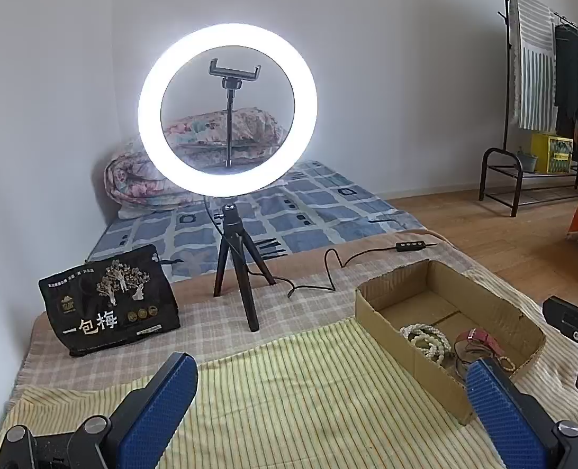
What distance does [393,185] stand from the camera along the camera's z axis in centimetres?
196.7

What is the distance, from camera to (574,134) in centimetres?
164.1

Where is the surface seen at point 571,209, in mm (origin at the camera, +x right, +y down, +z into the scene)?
(1992, -243, 1681)

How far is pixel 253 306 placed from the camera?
52.9 centimetres

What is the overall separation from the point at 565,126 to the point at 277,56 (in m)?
2.49

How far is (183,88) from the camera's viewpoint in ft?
4.67

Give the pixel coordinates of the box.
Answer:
[486,301]

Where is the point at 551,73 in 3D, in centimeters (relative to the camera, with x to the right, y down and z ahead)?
(166.7, -114.6, 143.7)

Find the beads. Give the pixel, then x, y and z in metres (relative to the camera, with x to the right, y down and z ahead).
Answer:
(426, 340), at (0.196, 0.152, 0.421)

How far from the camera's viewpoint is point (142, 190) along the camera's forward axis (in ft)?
3.69

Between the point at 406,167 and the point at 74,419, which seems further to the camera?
the point at 406,167

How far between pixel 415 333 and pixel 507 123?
175.2cm

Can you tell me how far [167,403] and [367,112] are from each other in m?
1.89

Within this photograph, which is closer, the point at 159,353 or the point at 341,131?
the point at 159,353

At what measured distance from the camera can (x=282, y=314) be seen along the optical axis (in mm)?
540

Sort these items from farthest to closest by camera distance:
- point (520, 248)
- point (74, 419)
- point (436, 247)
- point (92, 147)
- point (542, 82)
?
point (542, 82) > point (520, 248) > point (92, 147) > point (436, 247) > point (74, 419)

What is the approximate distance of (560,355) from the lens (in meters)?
0.34

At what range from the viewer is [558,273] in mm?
1047

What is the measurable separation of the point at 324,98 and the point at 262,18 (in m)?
0.57
